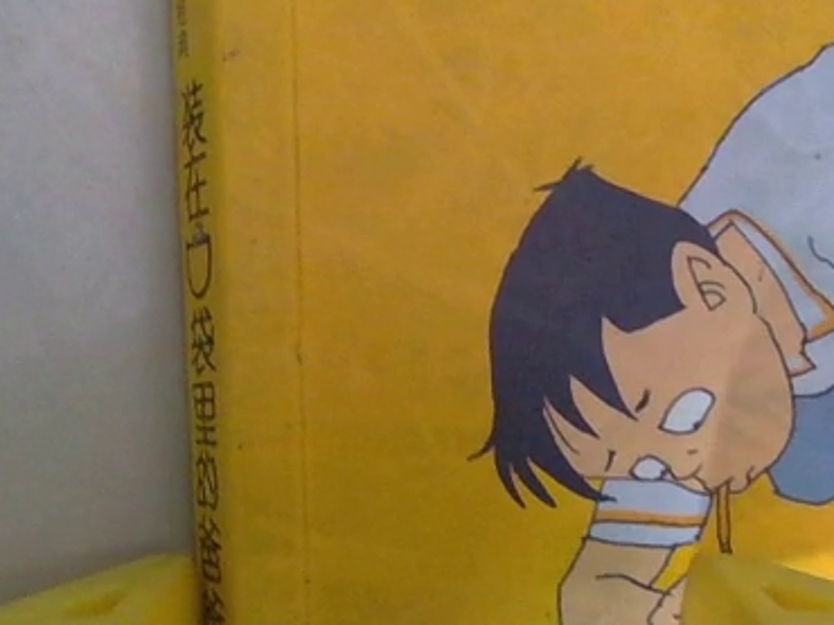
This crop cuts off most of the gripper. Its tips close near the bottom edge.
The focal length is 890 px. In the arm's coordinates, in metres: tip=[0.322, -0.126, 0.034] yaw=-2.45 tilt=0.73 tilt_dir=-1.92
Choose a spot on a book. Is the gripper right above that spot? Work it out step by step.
Book: at (661, 154)
Going straight down, the gripper lands at: (444, 601)
Offset right in the picture ≈ 0.024 m
Offset up in the picture ≈ 0.046 m
Picture right, in the arm's axes = (cos(yaw), sin(yaw)) = (cos(-2.45), sin(-2.45)) = (-0.770, -0.638)
Picture up, in the arm's axes = (-sin(yaw), cos(yaw)) = (0.638, -0.770)
Move = offset right × picture right + offset up × picture up = 0.024 × (-0.770, -0.638) + 0.046 × (0.638, -0.770) = (0.011, -0.051) m
Target = tip + move = (0.322, -0.126) + (0.011, -0.051) = (0.333, -0.177) m
Distance to move = √(0.011² + (-0.051)²) = 0.052 m
Lined up (within 0.02 m)? 0.052 ≥ 0.02, so no
